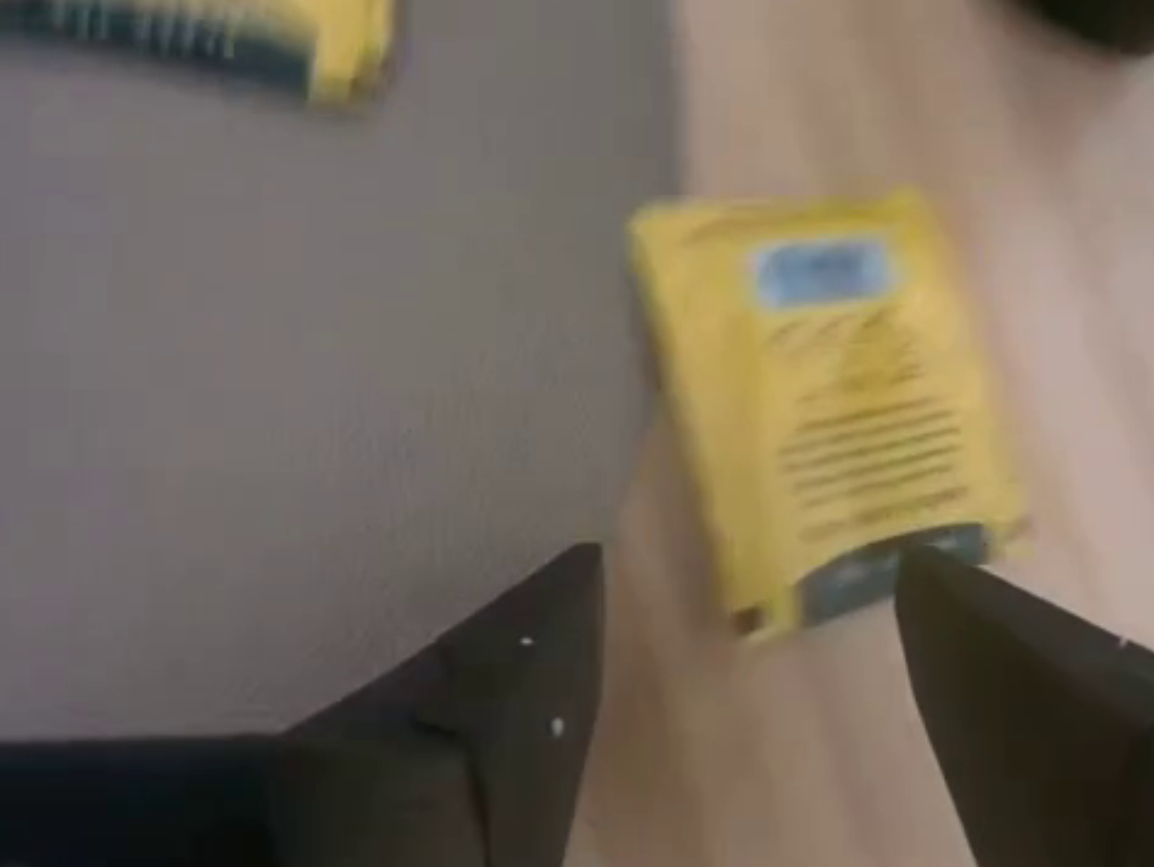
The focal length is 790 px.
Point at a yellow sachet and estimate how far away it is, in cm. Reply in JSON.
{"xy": [819, 344], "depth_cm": 14.1}
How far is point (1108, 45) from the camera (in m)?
0.18
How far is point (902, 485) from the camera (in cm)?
14.2
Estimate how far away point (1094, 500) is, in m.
0.16
